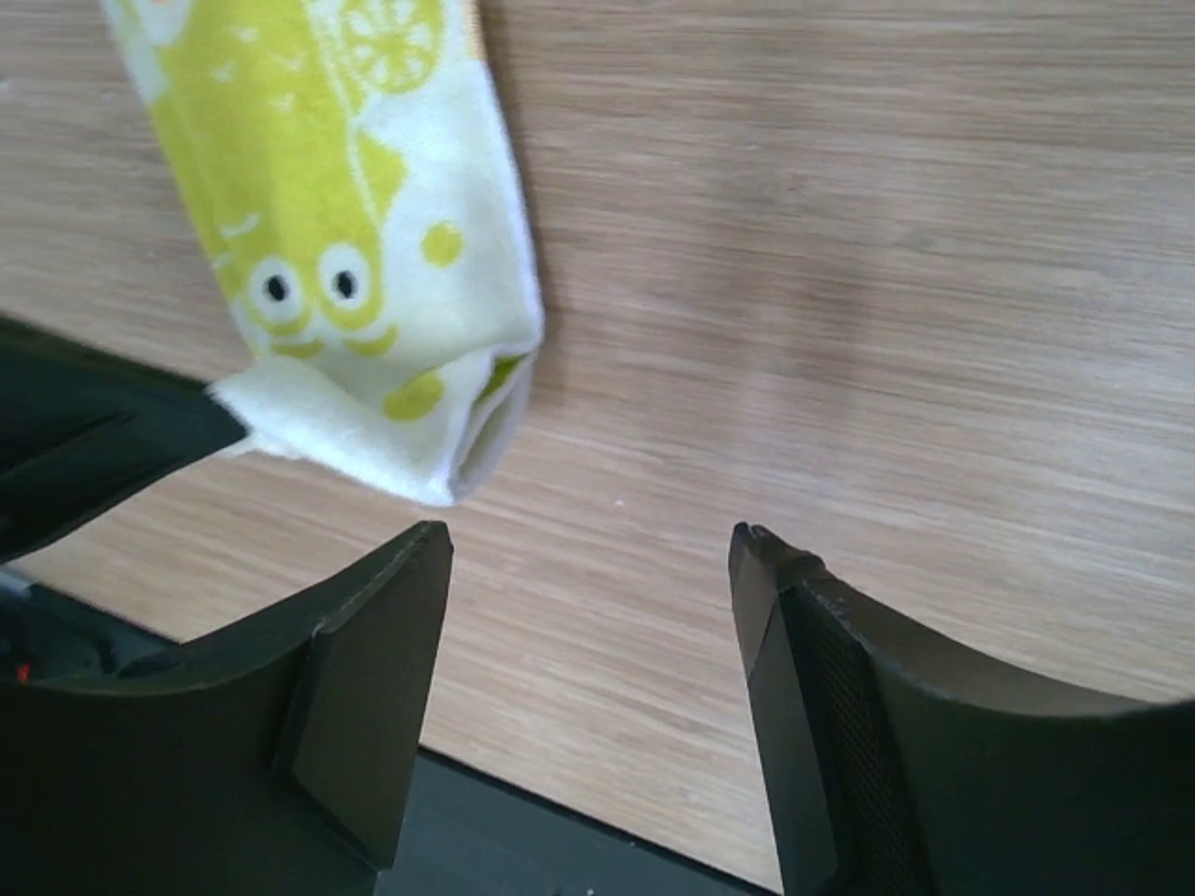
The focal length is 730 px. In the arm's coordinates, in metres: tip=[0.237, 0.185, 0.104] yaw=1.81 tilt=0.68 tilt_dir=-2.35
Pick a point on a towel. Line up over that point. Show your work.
Towel: at (333, 139)
Where the gripper would land: (709, 420)
Error right in the picture ≈ -0.125 m
Error up in the picture ≈ 0.085 m
Picture right, in the arm's axes = (cos(yaw), sin(yaw)) = (cos(1.81), sin(1.81)) = (-0.237, 0.972)
Picture up, in the arm's axes = (-sin(yaw), cos(yaw)) = (-0.972, -0.237)
Move = error right * picture right + error up * picture up = -0.125 * (-0.237, 0.972) + 0.085 * (-0.972, -0.237) = (-0.053, -0.142) m
New position = tip + move = (0.237, 0.185) + (-0.053, -0.142) = (0.184, 0.043) m
Distance to move = sqrt((-0.053)^2 + (-0.142)^2) = 0.152 m
Lined up before moving (within 0.02 m)? 0.152 >= 0.02, so no
